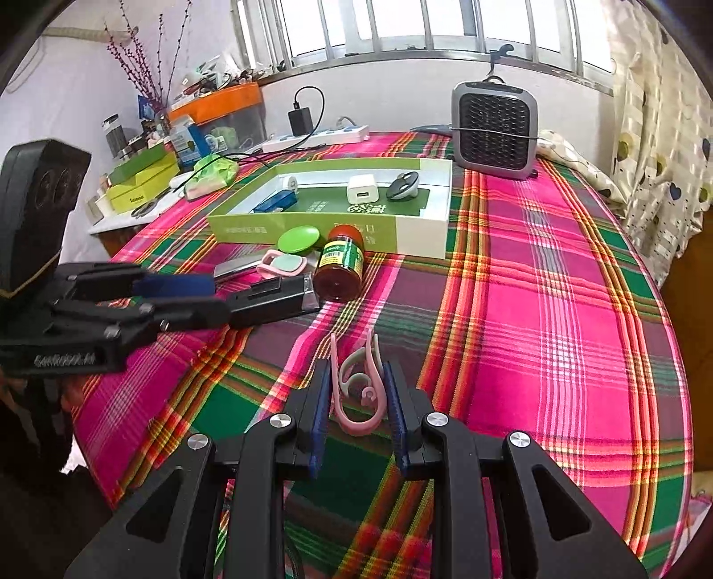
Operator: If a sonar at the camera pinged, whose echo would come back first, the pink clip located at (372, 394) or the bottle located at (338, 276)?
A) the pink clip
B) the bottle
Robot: A) the pink clip
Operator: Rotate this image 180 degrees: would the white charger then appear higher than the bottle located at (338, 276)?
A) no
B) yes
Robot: A) no
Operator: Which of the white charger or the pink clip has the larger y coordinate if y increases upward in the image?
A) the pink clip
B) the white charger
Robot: B) the white charger
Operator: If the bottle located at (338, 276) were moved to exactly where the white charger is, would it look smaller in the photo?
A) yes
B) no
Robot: A) yes
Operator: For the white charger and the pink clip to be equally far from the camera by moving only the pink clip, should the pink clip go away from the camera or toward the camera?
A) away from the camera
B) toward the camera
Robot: A) away from the camera
